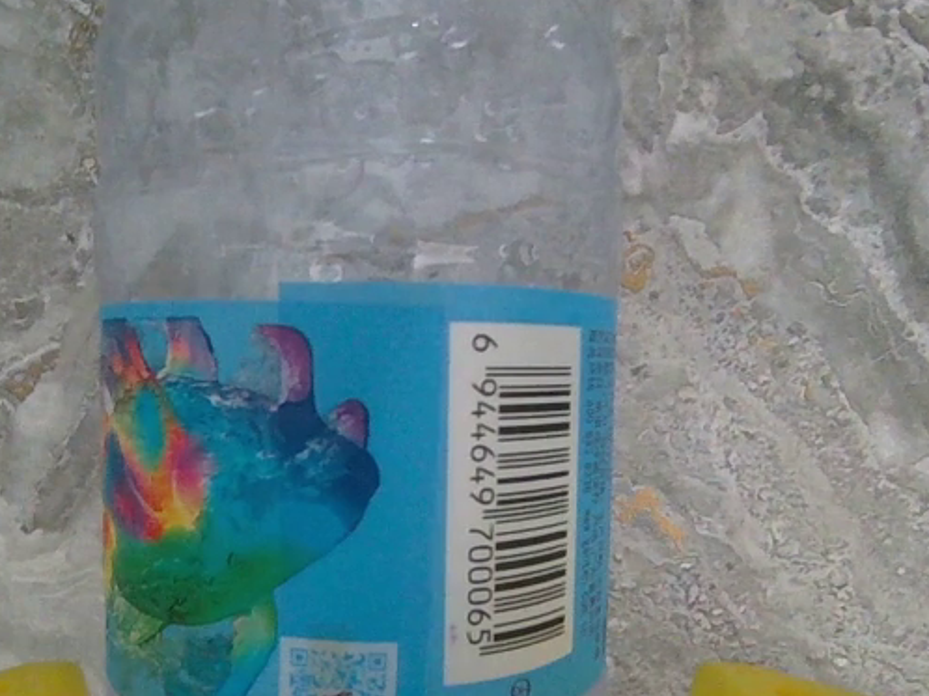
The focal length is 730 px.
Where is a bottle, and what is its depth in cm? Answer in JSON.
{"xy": [357, 226], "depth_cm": 13.8}
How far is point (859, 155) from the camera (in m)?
0.13
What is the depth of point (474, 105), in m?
0.14
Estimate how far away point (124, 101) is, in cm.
13.7
